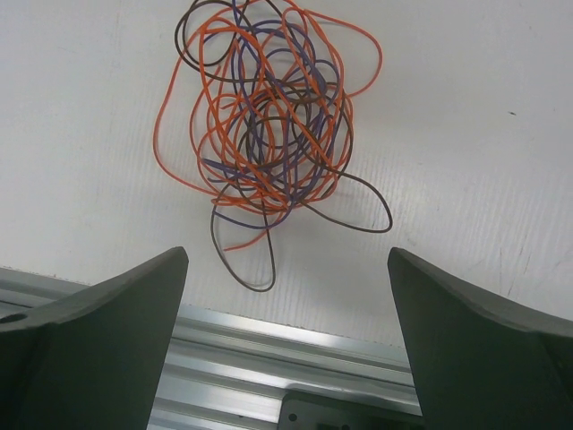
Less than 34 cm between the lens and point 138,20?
Yes
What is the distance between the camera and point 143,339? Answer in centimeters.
11.1 cm.
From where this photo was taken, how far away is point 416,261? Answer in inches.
That's 5.1 in.
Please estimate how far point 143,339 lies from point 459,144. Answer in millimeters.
They're about 234 mm apart.
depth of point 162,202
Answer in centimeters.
27.2 cm from the camera.
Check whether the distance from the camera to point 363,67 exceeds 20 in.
No
